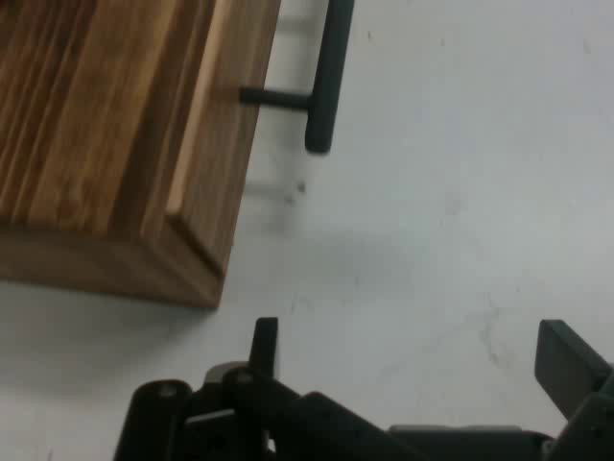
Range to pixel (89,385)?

Roughly 34.5 centimeters from the viewpoint.

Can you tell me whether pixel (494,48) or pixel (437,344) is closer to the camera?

Pixel (437,344), by the look of it.

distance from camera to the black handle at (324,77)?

32.2 centimeters from the camera.

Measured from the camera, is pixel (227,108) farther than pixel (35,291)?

No.

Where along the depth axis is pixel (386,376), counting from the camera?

Roughly 33.8 centimeters from the viewpoint.

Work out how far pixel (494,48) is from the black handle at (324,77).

Straight line: 15.6 centimeters.

